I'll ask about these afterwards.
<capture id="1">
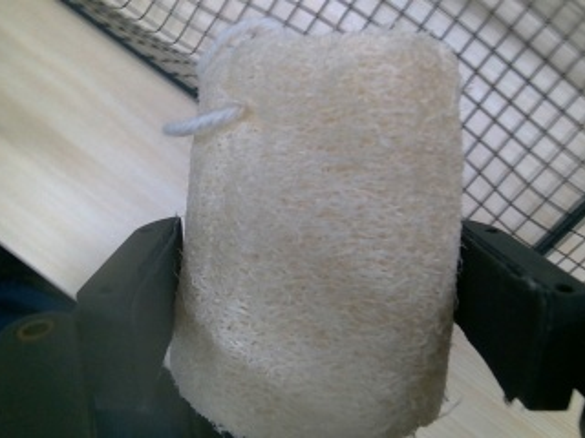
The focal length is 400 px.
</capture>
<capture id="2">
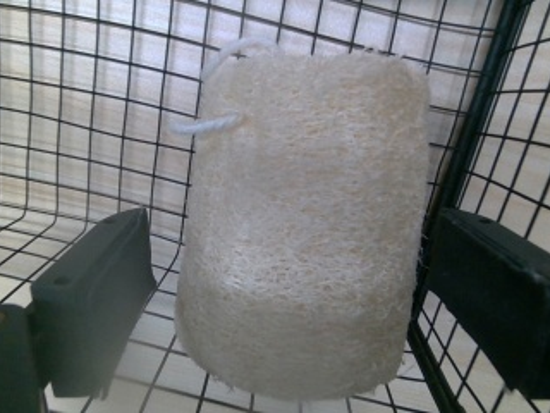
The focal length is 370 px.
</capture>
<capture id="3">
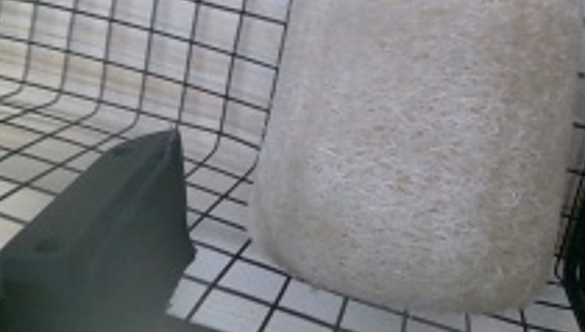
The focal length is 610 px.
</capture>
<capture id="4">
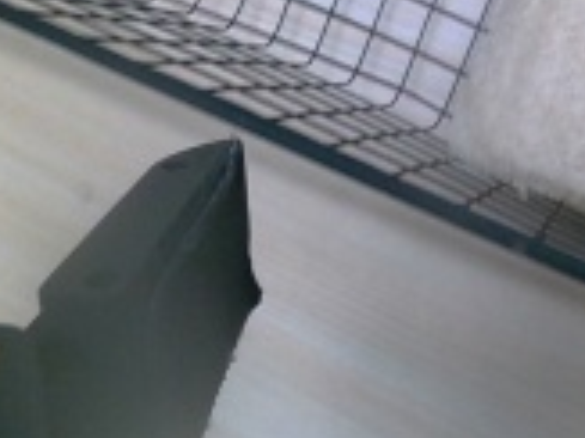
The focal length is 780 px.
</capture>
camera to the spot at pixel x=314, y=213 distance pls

~218 millimetres

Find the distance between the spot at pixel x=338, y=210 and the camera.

~215 millimetres

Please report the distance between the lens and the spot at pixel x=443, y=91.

~202 millimetres

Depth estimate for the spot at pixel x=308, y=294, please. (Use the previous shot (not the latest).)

~190 millimetres

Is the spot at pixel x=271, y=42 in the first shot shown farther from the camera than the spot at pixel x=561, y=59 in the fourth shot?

nope

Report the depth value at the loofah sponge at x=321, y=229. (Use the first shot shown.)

~61 millimetres

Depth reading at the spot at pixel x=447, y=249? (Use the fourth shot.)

~203 millimetres

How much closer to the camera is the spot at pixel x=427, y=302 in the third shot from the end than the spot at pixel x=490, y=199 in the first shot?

84 millimetres

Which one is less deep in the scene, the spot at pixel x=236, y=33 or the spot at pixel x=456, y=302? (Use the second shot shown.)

the spot at pixel x=456, y=302

